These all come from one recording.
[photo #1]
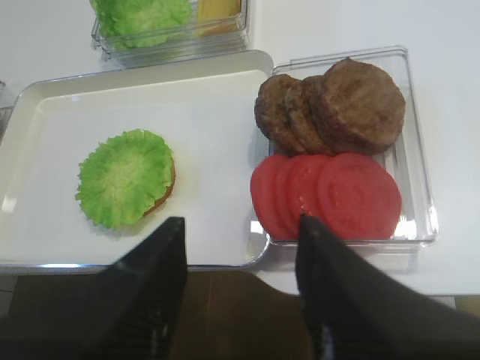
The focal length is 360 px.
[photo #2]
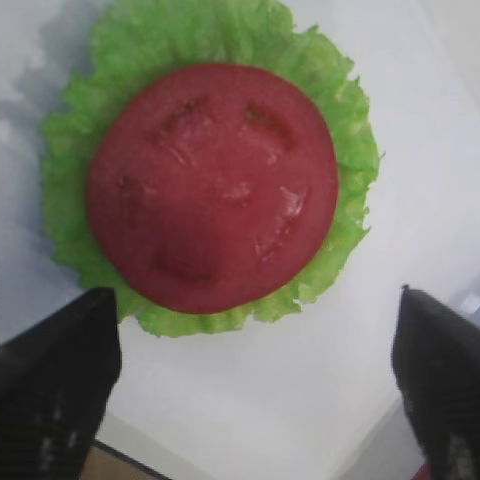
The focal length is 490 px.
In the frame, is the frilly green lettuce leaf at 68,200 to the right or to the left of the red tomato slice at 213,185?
left
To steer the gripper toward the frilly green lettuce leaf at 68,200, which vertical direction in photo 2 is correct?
up
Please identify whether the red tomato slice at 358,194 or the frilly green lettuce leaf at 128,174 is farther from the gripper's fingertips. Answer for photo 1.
frilly green lettuce leaf
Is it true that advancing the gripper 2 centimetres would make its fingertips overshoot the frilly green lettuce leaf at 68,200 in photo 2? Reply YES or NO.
NO
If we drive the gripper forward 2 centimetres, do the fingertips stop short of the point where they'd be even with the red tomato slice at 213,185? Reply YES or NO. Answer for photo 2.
YES
